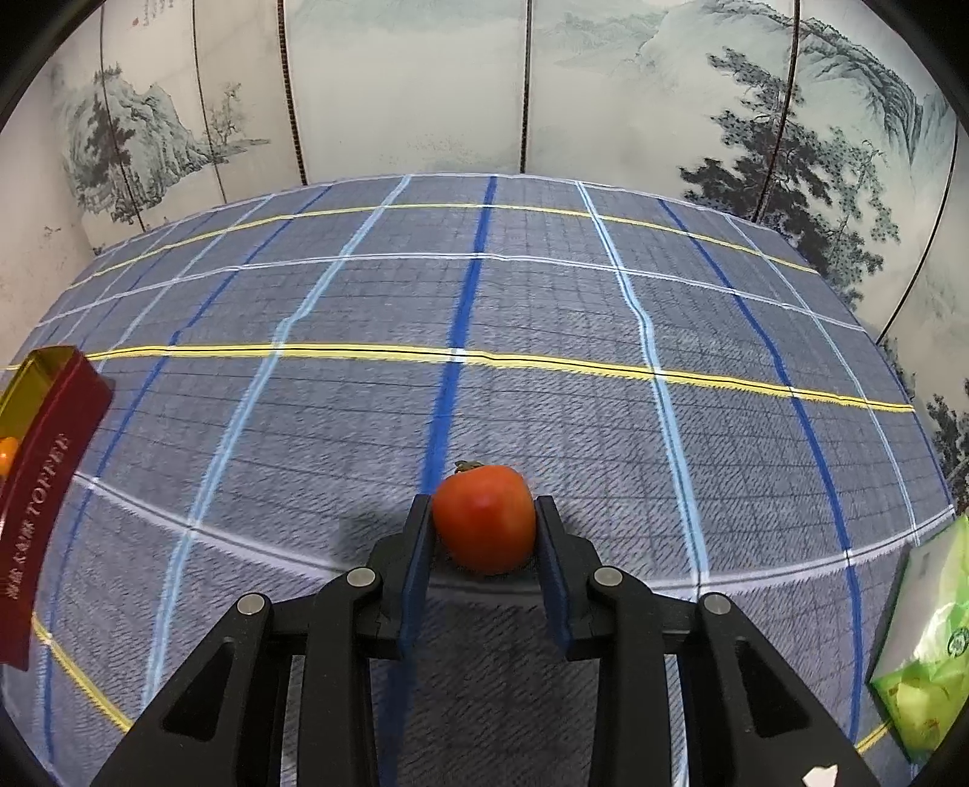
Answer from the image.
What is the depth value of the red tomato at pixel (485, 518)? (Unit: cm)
That's 9.9 cm.

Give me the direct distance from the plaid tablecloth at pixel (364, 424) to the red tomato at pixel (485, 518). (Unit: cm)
approx 8.1 cm

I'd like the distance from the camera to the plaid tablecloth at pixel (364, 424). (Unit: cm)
Around 15.7 cm.

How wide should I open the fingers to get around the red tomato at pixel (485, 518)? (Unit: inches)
Just about 1.2 in.

